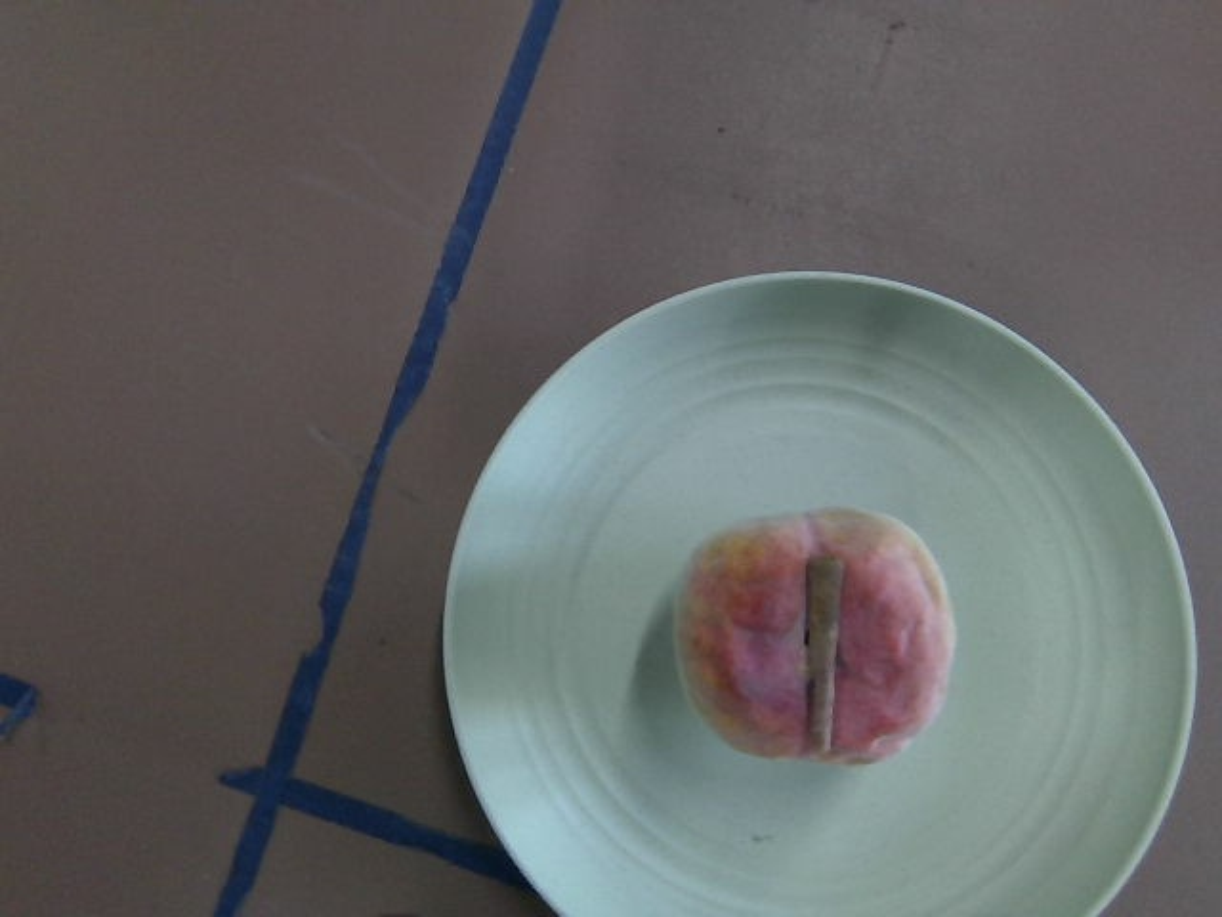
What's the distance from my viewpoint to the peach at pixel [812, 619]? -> 23.0 cm
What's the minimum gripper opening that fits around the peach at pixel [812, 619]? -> 7.3 cm
